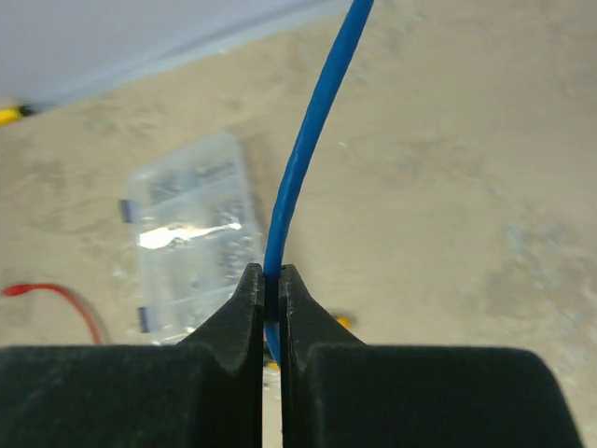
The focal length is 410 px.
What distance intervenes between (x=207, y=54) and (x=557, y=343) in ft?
1.474

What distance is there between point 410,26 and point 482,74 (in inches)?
3.31

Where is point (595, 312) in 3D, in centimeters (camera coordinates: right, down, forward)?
(22.6, 6.7, 31.7)

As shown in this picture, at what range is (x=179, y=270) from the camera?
1.295 feet

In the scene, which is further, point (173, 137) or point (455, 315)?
point (173, 137)

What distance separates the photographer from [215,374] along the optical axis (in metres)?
0.036

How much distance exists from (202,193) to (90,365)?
0.378 metres

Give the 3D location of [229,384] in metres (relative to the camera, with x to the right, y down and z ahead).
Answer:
(-0.008, 0.017, 0.044)

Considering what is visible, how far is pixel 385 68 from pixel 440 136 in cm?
8.8

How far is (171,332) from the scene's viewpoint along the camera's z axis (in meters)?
0.384

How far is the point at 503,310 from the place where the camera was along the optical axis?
0.337 meters

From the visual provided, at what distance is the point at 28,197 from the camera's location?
1.760 feet

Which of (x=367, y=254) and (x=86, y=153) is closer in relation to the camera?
(x=367, y=254)

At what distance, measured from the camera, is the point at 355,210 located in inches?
15.25

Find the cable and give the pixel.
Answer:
(312, 121)

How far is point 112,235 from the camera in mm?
478

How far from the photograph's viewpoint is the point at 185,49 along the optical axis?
1.582 feet
